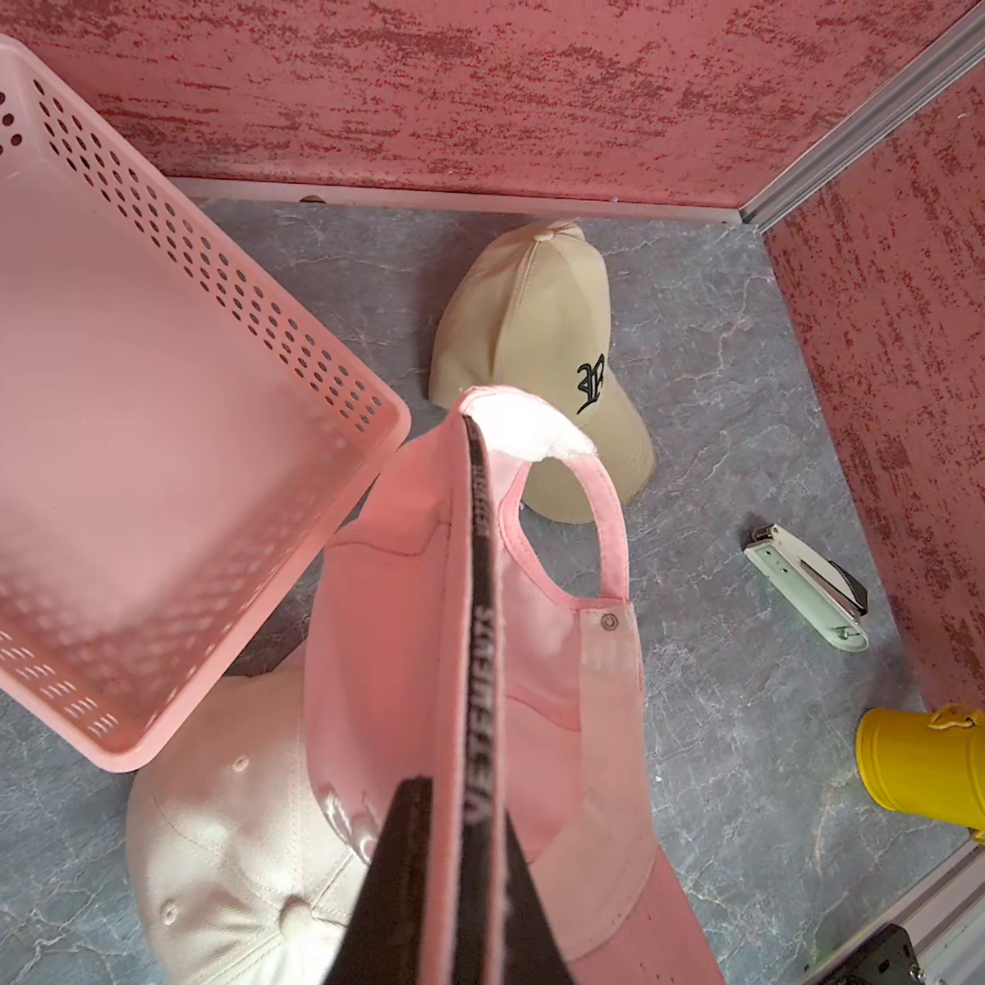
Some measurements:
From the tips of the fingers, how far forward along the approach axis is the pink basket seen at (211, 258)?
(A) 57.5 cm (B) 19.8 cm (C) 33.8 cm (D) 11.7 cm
C
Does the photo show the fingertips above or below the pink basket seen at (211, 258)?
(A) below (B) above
A
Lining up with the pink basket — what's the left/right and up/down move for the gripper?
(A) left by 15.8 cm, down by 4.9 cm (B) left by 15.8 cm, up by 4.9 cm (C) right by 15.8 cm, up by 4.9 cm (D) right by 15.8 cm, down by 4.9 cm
B
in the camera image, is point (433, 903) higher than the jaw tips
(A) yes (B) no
B
